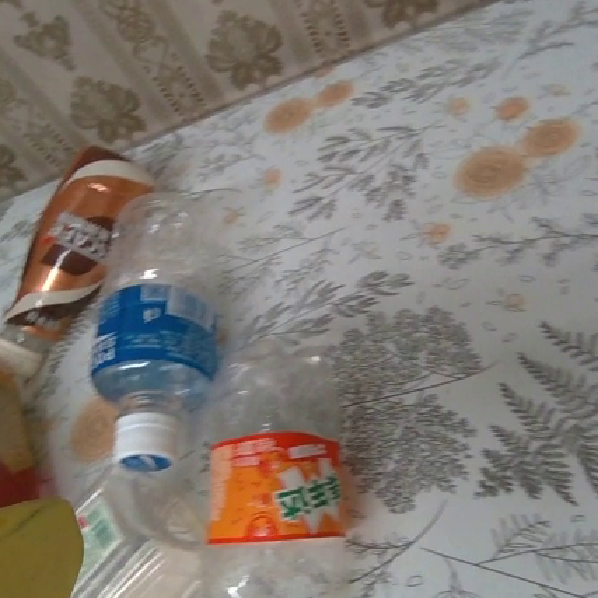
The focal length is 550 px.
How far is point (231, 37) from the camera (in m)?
0.45
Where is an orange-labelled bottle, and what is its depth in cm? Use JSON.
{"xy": [277, 523], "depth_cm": 20.9}
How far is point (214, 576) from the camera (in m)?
0.21
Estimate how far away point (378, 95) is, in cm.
40.6
